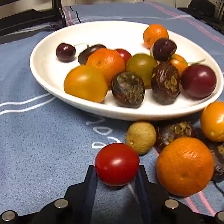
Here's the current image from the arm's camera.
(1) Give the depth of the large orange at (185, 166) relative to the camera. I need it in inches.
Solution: 4.2
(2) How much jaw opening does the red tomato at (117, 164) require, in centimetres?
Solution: 2.9
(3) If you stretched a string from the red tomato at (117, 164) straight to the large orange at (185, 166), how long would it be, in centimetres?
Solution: 4.4
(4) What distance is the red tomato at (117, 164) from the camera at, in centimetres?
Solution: 10.8
